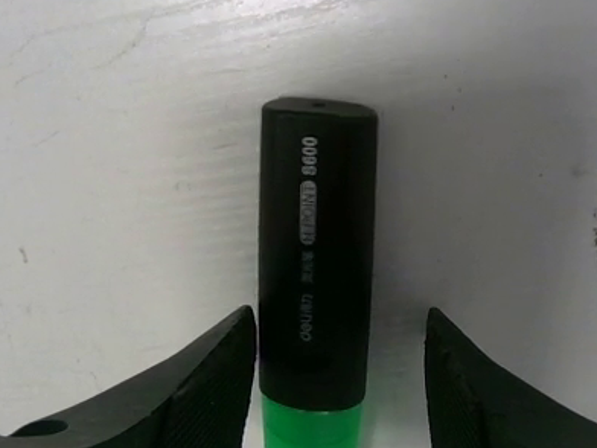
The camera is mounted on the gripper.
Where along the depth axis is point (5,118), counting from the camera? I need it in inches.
about 5.6 in
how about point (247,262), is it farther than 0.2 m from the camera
no
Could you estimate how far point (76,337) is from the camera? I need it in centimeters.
about 17.1 cm
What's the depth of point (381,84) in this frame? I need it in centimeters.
about 12.1 cm
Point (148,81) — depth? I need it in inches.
about 5.2 in
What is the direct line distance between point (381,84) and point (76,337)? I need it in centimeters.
about 11.1 cm
